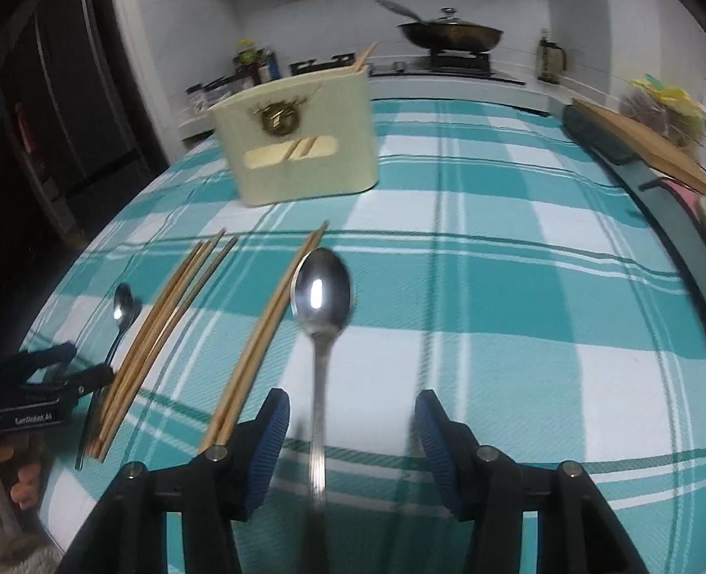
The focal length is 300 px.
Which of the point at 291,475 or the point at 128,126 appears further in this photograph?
the point at 128,126

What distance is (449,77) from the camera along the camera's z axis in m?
0.58

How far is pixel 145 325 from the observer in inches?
8.31

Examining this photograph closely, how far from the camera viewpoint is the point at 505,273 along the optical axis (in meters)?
0.20

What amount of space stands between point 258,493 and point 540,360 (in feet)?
0.52

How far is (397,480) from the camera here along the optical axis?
0.12m

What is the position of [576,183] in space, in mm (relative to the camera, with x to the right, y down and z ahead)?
(277, -138, 282)

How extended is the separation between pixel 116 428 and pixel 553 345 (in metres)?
0.30

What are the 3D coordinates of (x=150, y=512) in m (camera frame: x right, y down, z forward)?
(-0.053, 0.057, 0.047)

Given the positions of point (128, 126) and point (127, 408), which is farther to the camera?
point (128, 126)

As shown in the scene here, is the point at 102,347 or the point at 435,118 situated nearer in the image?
the point at 102,347

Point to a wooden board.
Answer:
(649,143)

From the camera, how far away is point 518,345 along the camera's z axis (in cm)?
15.7

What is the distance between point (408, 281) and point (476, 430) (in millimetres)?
110

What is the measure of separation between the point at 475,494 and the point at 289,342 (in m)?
0.14

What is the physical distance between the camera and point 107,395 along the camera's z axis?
166 mm

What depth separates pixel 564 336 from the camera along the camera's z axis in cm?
15.4

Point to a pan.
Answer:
(448, 33)

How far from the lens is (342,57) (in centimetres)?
77.2
